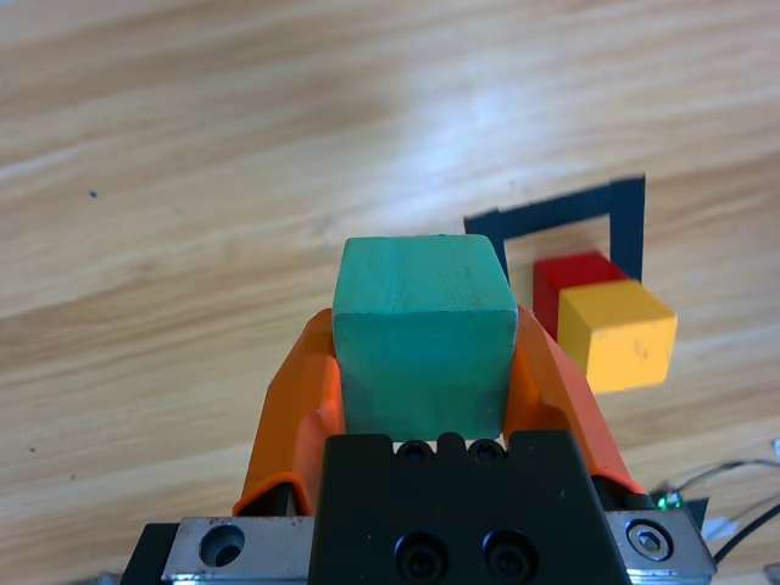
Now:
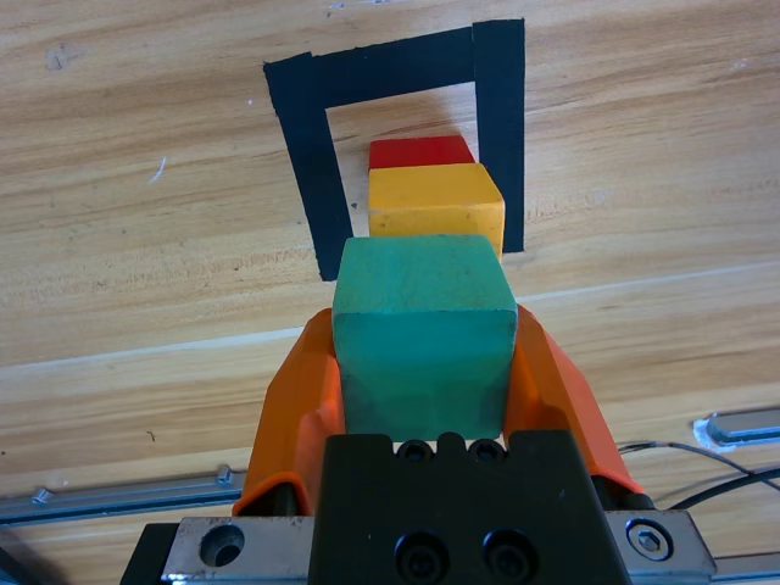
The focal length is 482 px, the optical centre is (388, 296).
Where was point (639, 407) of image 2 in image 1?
[727, 433]
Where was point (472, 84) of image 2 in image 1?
[608, 215]
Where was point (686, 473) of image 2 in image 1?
[768, 485]
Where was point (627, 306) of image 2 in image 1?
[716, 355]
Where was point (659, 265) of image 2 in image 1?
[740, 323]
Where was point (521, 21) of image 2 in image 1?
[643, 176]
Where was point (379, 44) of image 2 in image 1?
[545, 197]
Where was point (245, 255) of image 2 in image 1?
hidden
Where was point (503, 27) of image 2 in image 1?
[632, 181]
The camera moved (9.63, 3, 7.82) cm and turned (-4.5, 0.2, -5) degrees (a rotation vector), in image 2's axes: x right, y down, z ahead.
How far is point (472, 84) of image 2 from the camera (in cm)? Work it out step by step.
Same point in image 1: (608, 215)
Lens distortion: small
With the camera's turn undone = (608, 215) rotated by (4.5, -0.2, 5) degrees = (617, 196)
Shift in x = 617 - 472 = 145 px
Pixels from centre = 617 - 388 = 229 px
Depth = (focal length * move right - pixels from centre * move ahead) / shift = (482 * 9.63 - 229 * 7.82) / 145 = (4641.66 - 1790.78) / 145 = 2850.88 / 145 = 19.7 cm
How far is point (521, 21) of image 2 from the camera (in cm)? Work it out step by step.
Same point in image 1: (643, 176)
Lens distortion: small
With the camera's turn undone = (643, 176) rotated by (4.5, -0.2, 5) degrees = (658, 159)
Shift in y = 159 - 21 = 138 px
Pixels from centre = 159 - 296 = -137 px
Depth = (focal length * move down - pixels from centre * move ahead) / shift = (482 * 3 - (-137) * 7.82) / 138 = (1446 - (-1071.34)) / 138 = 2517.34 / 138 = 18.2 cm
